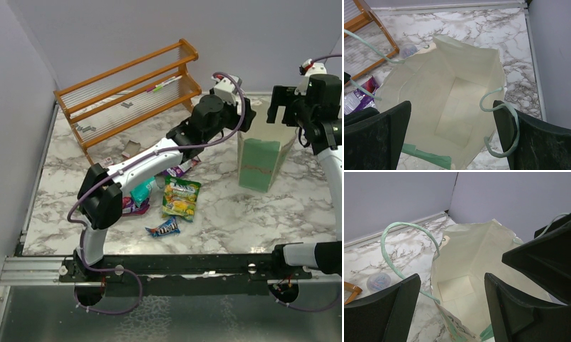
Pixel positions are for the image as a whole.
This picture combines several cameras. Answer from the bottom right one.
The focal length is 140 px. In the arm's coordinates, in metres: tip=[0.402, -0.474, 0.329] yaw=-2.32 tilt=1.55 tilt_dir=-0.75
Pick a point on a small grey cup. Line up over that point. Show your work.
Small grey cup: pixel (378, 281)
Going straight down, the gripper lands at: (424, 332)
Gap right in the picture ≈ -0.143 m
Gap up in the picture ≈ 0.106 m
Picture right, in the arm's axes = (cos(yaw), sin(yaw)) = (cos(-2.32), sin(-2.32)) = (-0.681, -0.732)
Picture up, in the arm's axes = (-sin(yaw), cos(yaw)) = (0.732, -0.681)
Move = gap right × picture right + gap up × picture up = -0.143 × (-0.681, -0.732) + 0.106 × (0.732, -0.681) = (0.175, 0.032) m
Target = tip + move = (0.402, -0.474) + (0.175, 0.032) = (0.577, -0.442) m
Length of the move = √(0.175² + 0.032²) = 0.178 m
Lined up before the move (within 0.02 m)? 0.178 ≥ 0.02, so no
